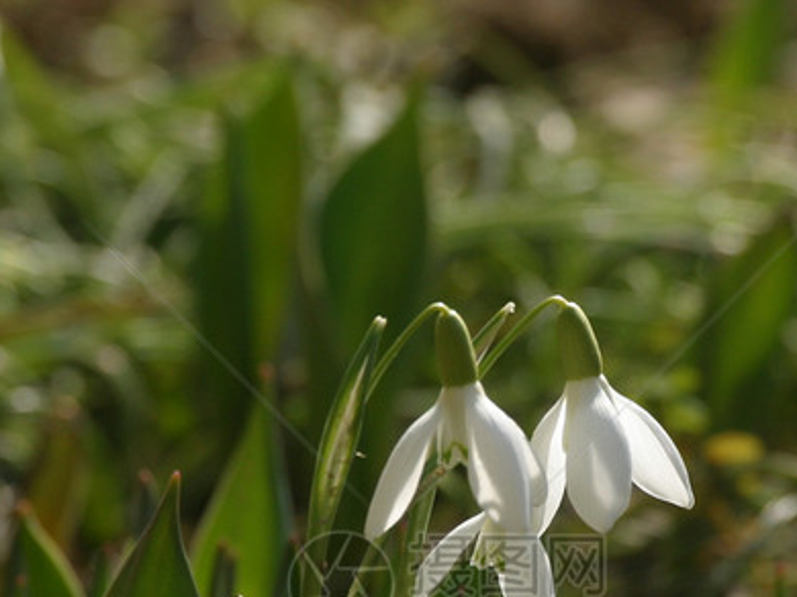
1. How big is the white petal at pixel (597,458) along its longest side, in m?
0.021
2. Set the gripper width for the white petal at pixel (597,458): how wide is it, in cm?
1.0
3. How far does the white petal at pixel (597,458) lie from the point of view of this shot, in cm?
40.3
